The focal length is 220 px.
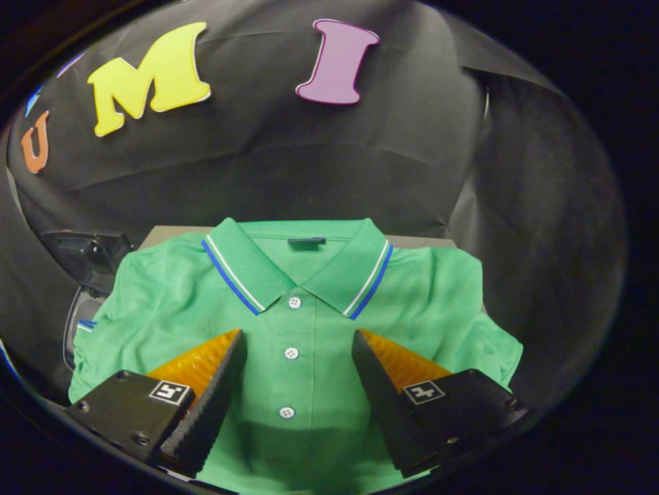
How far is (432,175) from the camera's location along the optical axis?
47.8 cm

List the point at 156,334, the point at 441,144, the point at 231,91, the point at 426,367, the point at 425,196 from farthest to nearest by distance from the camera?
the point at 425,196 → the point at 441,144 → the point at 231,91 → the point at 156,334 → the point at 426,367

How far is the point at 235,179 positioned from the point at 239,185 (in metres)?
0.025

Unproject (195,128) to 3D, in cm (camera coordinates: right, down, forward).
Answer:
(-29.5, -32.1, 36.6)

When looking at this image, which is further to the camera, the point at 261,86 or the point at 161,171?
the point at 161,171

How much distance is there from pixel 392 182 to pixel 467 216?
0.738ft

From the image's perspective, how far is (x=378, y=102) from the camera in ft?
1.214

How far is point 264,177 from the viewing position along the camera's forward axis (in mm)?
514

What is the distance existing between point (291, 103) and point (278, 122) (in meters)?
0.059

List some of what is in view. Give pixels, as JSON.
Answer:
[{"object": "green polo shirt", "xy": [296, 323]}]

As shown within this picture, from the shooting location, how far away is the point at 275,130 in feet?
1.381

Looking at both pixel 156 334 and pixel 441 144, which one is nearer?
pixel 156 334

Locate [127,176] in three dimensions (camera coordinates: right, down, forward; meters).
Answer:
(-0.568, -0.243, 0.395)

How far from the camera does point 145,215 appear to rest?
20.44 inches

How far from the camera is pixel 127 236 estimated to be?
1.862 ft

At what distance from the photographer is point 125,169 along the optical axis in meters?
0.376

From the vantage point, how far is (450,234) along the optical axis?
21.89 inches

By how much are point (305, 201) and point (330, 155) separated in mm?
160
